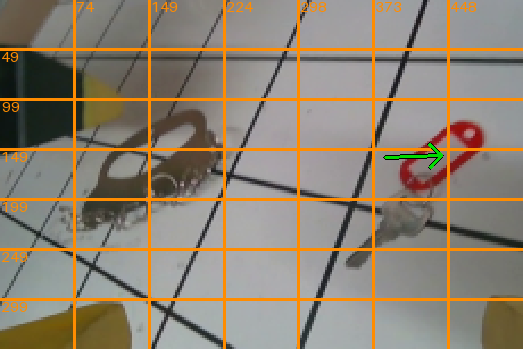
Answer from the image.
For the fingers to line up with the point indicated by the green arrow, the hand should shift 8 cm to the right.
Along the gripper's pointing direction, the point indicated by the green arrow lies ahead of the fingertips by 14 cm.
